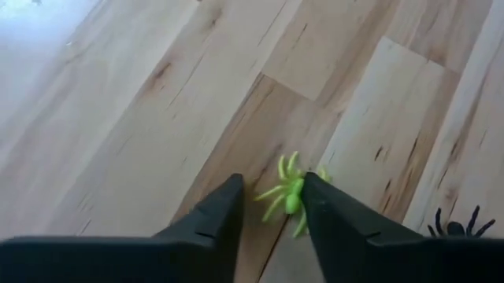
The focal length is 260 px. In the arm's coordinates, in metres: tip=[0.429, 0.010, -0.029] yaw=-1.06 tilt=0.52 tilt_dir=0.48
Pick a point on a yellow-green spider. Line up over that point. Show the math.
Yellow-green spider: at (287, 192)
Going straight down, the gripper lands at: (277, 187)
Error right in the picture ≈ 0.001 m
Error up in the picture ≈ -0.002 m
Picture right, in the arm's axes = (cos(yaw), sin(yaw)) = (cos(-1.06), sin(-1.06)) = (0.489, -0.872)
Picture up, in the arm's axes = (-sin(yaw), cos(yaw)) = (0.872, 0.489)
Move = error right * picture right + error up * picture up = 0.001 * (0.489, -0.872) + (-0.002) * (0.872, 0.489) = (-0.001, -0.002) m
Target = tip + move = (0.429, 0.010) + (-0.001, -0.002) = (0.428, 0.008) m
Distance to move = sqrt((-0.001)^2 + (-0.002)^2) = 0.002 m
Lined up before moving (within 0.02 m)? 0.002 < 0.02, so yes
